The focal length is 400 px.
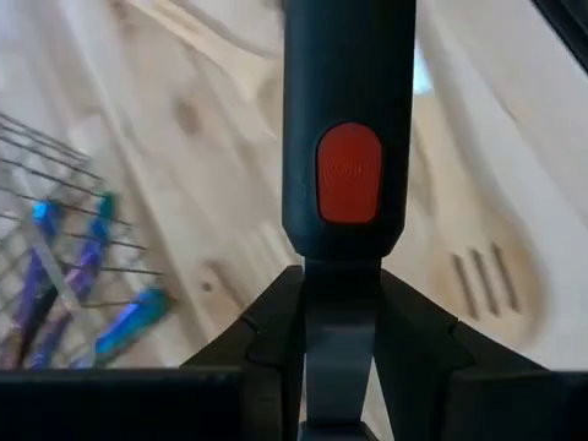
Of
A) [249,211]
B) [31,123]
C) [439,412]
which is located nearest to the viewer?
[439,412]

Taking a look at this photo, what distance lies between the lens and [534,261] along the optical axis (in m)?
0.250

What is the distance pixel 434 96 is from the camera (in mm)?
278

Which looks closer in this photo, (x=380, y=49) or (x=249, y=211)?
(x=380, y=49)

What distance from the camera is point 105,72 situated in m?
0.362

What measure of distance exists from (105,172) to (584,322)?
37.9cm

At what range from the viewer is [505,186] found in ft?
0.852

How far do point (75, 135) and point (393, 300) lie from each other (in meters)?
0.371

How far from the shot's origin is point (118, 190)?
34.6cm

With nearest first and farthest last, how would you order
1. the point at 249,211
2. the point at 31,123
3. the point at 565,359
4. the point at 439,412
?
the point at 439,412 < the point at 565,359 < the point at 249,211 < the point at 31,123

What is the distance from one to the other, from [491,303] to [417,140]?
121 millimetres

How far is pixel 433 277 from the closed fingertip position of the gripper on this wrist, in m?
0.179

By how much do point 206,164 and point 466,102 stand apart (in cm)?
20.1

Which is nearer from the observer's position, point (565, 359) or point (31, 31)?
point (565, 359)

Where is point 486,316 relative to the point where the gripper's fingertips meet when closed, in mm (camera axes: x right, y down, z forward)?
(114, 43, 145)

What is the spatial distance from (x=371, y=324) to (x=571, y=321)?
0.217 m

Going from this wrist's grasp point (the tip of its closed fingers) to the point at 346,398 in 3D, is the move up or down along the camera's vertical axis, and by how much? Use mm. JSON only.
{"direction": "down", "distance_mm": 27}

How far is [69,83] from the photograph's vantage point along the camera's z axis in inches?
14.69

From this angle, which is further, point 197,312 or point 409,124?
point 197,312

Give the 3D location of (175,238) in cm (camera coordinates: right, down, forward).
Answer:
(-9.6, 1.5, 32.5)

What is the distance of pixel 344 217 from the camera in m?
0.083

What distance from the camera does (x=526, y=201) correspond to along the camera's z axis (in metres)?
0.255

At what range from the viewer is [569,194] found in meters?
0.249

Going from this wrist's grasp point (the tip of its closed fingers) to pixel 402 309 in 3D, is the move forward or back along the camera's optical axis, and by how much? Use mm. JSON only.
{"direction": "back", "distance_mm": 30}

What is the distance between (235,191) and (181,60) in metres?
0.127

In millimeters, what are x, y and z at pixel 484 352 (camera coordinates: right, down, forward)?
(30, 21, 62)

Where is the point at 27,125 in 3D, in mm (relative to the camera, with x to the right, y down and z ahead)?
(-256, -91, 382)
